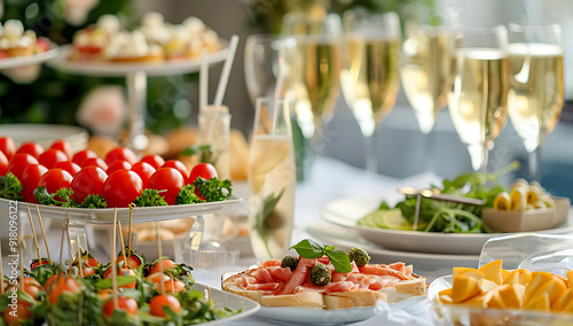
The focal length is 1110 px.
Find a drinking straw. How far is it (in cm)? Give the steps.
Position in the image: (226, 71)
Endpoints: (216, 107), (236, 36)
Apparent size = √((236 − 216)² + (107 − 36)²) = 74 px
Real size ≈ 8.7 cm
Depth = focal length × real size / apparent size = 1110 × 8.7 / 74 = 130.5 cm
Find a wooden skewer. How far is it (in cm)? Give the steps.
Position in the image: (114, 262)
Endpoints: (115, 208), (116, 309)
Apparent size = √((116 − 115)² + (309 − 208)²) = 101 px
Real size ≈ 7.9 cm
Depth = focal length × real size / apparent size = 1110 × 7.9 / 101 = 86.8 cm
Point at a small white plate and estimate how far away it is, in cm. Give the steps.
Position in the image: (134, 68)
Endpoints: (52, 66), (226, 56)
Apparent size = √((226 − 52)² + (66 − 56)²) = 174 px
Real size ≈ 28.1 cm
Depth = focal length × real size / apparent size = 1110 × 28.1 / 174 = 179.3 cm
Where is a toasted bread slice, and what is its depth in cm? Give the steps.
Position in the image: (353, 299)
Endpoints: (324, 301), (387, 295)
Apparent size = √((387 − 324)² + (301 − 295)²) = 63 px
Real size ≈ 5.4 cm
Depth = focal length × real size / apparent size = 1110 × 5.4 / 63 = 95.1 cm
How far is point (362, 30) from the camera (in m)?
1.553
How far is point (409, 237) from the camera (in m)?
1.157
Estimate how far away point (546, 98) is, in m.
1.282
